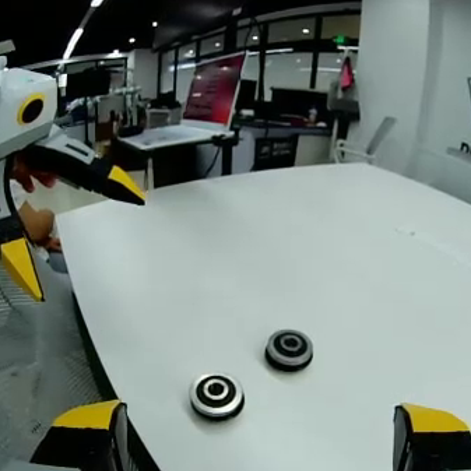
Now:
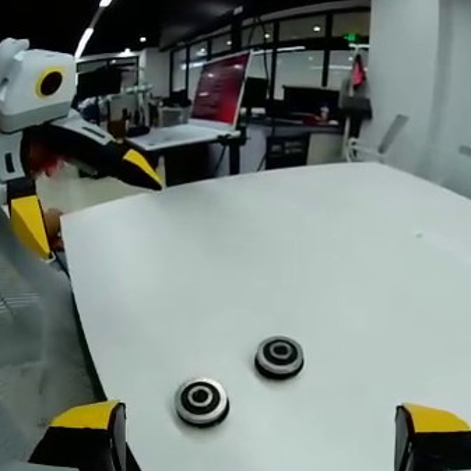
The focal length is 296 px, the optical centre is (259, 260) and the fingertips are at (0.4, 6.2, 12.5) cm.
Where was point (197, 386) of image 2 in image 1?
[212, 380]
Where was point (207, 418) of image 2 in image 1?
[223, 411]
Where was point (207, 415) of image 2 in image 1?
[223, 408]
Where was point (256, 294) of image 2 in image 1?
[260, 290]
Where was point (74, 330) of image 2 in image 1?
[76, 329]
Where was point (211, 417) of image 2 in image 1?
[227, 409]
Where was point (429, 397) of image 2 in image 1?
[426, 398]
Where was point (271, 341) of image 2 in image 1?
[281, 334]
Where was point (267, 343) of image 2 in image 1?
[277, 336]
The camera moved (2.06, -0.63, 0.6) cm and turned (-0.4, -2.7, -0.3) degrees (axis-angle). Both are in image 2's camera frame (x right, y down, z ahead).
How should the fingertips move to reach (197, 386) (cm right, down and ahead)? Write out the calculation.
In image 1: (212, 380)
Lens distortion: significant, but it mostly cancels in the depth
Corrected for the turn = (212, 380) rotated by (0.4, 2.7, 0.3) degrees = (226, 377)
Parallax in x = 226 - 197 = 29 px
Pixels from centre = 226 - 259 = -33 px
Depth = (focal length * move right - pixels from centre * move ahead) / parallax = (296 * 2.06 - (-33) * 0.6) / 29 = (609.76 - (-19.8)) / 29 = 629.56 / 29 = 21.7 cm
Right of the camera: about -4.9 cm
Down from the camera: about 10.0 cm
Offset = (right, down, depth) - fingertips = (-4.9, 10.0, 21.7) - (0.4, 6.2, 12.5) = (-5.3, 3.8, 9.2) cm
Between the fingers? no
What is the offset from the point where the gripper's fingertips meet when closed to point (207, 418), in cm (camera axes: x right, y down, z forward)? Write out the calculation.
In image 1: (223, 411)
Lens distortion: too large to triangulate
Depth by eye: about 19.4 cm
Right of the camera: about -3.9 cm
Down from the camera: about 11.6 cm
Offset = (right, down, depth) - fingertips = (-3.9, 11.6, 19.4) - (0.4, 6.2, 12.5) = (-4.3, 5.4, 6.9) cm
Between the fingers? no
